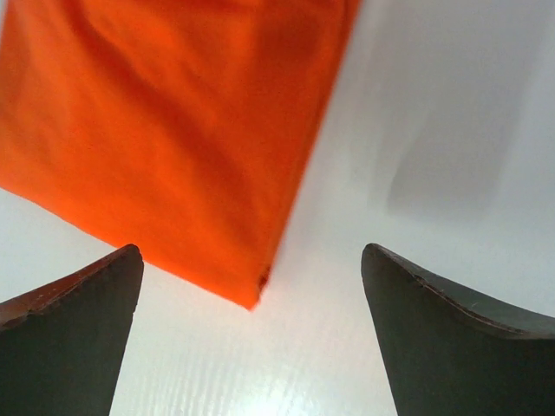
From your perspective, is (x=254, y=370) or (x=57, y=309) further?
(x=254, y=370)

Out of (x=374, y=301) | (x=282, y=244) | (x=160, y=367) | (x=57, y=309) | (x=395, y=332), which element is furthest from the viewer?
(x=160, y=367)

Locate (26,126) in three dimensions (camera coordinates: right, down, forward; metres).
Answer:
(-0.143, -0.046, 0.202)

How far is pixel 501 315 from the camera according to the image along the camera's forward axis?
79 mm

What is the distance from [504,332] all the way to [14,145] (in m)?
0.246

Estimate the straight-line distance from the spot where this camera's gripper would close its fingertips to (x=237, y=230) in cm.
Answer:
3.1

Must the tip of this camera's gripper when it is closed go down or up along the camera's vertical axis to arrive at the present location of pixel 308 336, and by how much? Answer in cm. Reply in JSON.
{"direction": "down", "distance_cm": 4.6}

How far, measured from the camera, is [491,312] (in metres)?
0.082

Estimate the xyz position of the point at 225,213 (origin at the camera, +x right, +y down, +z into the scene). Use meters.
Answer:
(-0.025, 0.003, 0.176)

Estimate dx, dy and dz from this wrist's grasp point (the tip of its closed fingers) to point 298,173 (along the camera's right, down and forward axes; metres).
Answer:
(0.021, -0.034, 0.027)

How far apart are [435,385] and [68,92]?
0.204 meters

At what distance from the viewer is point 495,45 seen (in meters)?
0.149

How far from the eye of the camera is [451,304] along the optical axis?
3.45 inches

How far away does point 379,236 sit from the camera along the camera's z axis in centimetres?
17.0

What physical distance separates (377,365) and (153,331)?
0.414 ft

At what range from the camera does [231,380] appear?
0.668 ft

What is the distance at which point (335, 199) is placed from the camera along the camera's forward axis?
6.86 inches

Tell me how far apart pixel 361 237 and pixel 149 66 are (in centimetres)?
12.8

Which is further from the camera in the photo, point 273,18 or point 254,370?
point 254,370

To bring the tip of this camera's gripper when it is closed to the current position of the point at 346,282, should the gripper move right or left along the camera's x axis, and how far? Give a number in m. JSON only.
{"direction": "right", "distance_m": 0.043}

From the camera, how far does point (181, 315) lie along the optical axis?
0.681 ft

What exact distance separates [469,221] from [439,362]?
87 millimetres

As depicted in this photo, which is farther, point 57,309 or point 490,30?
point 490,30

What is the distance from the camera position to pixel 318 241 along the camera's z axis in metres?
0.179

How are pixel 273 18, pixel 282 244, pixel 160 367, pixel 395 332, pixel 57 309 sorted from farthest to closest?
pixel 160 367 → pixel 282 244 → pixel 273 18 → pixel 395 332 → pixel 57 309

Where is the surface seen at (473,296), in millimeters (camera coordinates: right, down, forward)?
(48, 22, 94)
